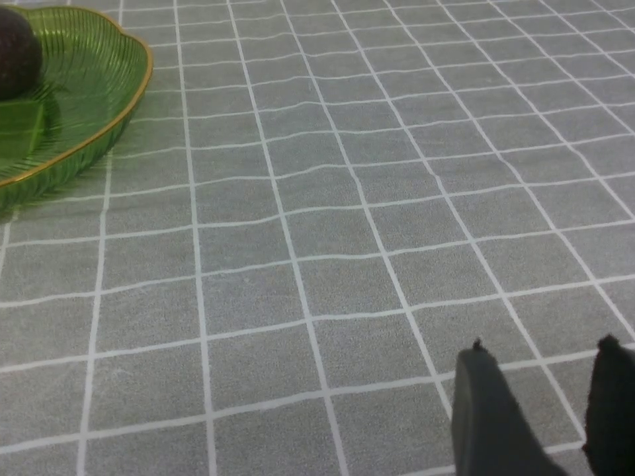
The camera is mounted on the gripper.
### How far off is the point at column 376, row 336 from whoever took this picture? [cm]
Approximately 27.4 cm

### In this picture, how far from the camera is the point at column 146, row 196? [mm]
Approximately 349 mm

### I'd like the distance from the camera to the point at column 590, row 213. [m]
Approximately 0.341 m

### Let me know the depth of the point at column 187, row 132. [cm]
Approximately 40.0 cm

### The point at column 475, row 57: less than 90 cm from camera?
Yes

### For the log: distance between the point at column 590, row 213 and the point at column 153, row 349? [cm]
Approximately 24.7 cm

